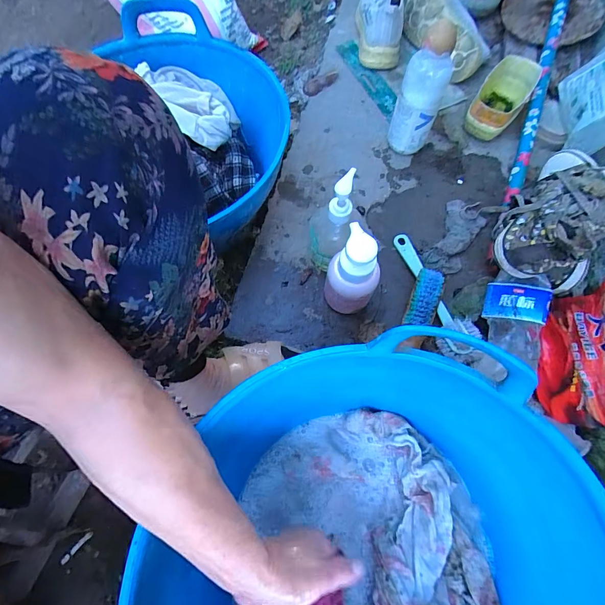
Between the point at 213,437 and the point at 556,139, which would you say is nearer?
the point at 213,437

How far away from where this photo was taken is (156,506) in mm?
244

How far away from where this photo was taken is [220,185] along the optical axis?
0.601 m

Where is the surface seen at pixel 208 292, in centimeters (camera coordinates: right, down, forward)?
(-9.0, -1.0, 34.3)

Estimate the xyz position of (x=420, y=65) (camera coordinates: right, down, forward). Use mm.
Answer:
(168, -337, 512)

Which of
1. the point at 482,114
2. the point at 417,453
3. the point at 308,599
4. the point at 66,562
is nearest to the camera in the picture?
the point at 308,599

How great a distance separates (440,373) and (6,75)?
14.49 inches

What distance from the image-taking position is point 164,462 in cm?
24.1

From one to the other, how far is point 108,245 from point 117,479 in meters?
0.149

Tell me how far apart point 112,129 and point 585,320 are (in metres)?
0.633

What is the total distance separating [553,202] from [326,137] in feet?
1.272

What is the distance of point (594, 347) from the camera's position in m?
0.510

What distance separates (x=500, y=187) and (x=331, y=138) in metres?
0.310

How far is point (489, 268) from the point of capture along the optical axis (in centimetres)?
55.3

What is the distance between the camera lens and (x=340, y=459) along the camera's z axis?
0.432 metres

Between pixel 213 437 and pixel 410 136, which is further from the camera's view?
pixel 410 136

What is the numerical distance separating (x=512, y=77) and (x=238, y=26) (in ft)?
1.838

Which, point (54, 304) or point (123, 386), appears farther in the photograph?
point (123, 386)

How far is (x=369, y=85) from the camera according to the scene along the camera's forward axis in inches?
27.85

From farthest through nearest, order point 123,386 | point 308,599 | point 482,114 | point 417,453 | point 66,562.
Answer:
point 482,114, point 66,562, point 417,453, point 308,599, point 123,386

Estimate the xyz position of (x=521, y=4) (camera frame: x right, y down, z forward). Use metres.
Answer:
(0.434, -0.590, 0.713)

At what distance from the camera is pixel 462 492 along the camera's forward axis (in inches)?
16.58

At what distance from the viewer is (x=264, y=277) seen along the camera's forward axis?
1.860 feet
